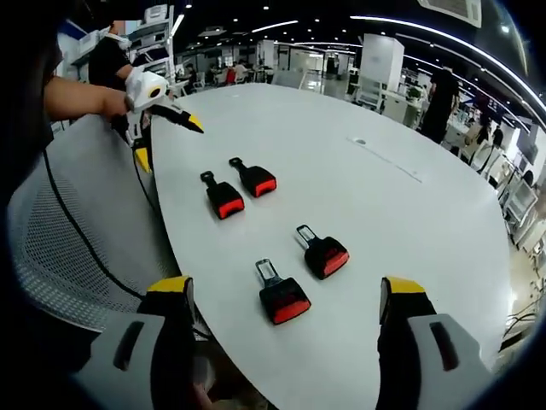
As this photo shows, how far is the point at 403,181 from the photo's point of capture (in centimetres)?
45.2

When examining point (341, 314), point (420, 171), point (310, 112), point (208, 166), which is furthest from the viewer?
point (310, 112)

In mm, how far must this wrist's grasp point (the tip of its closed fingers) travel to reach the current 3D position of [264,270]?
126

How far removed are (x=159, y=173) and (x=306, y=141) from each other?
0.44m

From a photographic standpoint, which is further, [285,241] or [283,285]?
[285,241]

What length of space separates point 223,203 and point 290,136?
369 mm

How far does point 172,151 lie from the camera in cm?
47.3

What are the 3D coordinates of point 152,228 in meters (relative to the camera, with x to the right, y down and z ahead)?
(-0.239, 0.044, 0.280)

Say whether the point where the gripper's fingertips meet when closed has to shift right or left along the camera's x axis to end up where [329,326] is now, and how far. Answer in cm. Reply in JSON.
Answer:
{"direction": "right", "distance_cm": 6.2}

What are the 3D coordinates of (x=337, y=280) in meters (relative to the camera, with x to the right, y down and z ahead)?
(0.085, 0.110, 0.239)

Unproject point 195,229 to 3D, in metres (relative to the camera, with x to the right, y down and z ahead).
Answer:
(-0.143, 0.041, 0.287)

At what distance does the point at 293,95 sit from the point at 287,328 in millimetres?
1144

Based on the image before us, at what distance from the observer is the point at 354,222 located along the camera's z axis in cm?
32.2

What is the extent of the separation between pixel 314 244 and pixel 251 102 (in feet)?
2.81

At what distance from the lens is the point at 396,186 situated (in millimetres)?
426

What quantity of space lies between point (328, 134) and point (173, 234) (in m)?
0.58

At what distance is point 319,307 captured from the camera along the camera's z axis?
0.21 metres

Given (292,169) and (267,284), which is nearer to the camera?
(267,284)

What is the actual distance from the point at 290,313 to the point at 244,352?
77 millimetres

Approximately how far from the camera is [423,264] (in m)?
0.26

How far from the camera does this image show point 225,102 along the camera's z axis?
85.4 centimetres

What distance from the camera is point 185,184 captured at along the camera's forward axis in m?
0.37

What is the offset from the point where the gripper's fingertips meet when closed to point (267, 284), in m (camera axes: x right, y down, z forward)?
(-0.019, 0.045, 0.101)

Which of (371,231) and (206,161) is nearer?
(371,231)

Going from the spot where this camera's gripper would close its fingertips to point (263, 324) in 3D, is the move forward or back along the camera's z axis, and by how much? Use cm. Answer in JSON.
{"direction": "forward", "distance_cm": 6.5}

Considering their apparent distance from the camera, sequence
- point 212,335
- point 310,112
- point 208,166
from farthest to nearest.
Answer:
point 310,112
point 208,166
point 212,335

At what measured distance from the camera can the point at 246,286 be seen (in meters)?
0.23
